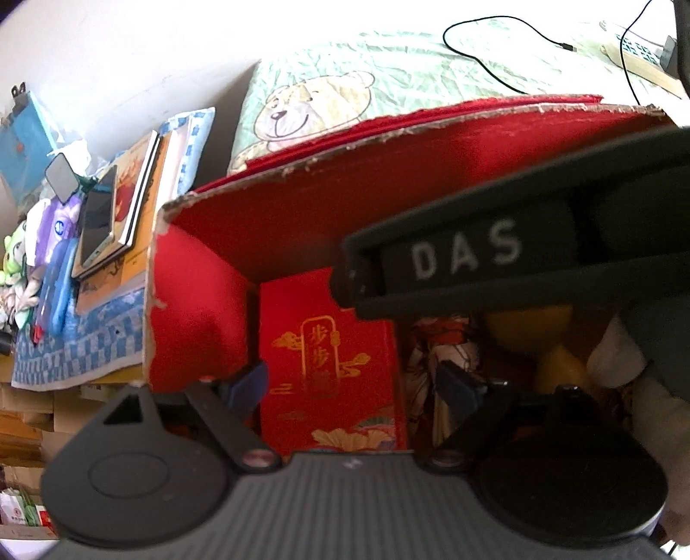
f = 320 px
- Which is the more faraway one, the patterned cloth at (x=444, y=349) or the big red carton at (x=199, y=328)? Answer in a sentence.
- Of the patterned cloth at (x=444, y=349) and the big red carton at (x=199, y=328), the more distant from the viewpoint is the patterned cloth.
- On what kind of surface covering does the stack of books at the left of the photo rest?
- A blue and white checked cloth
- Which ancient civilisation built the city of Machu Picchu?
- The Inca civilisation
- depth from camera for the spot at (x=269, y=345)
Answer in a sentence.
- Measured from the camera, the spot at (x=269, y=345) is 7.3 in away.
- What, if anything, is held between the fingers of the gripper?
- Nothing appears to be held
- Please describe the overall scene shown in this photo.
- A dark gripper marked with the letters DAS is positioned over an open red box, which contains a smaller red box with gold Chinese characters and several other items. Behind it is a pale green fabric printed with a cartoon bear, with a black cable lying on it. To the left, books and assorted small items rest on a blue and white checked cloth.
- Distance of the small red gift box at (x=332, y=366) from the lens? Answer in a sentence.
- From the viewpoint of this photo, the small red gift box at (x=332, y=366) is 6.8 in away.
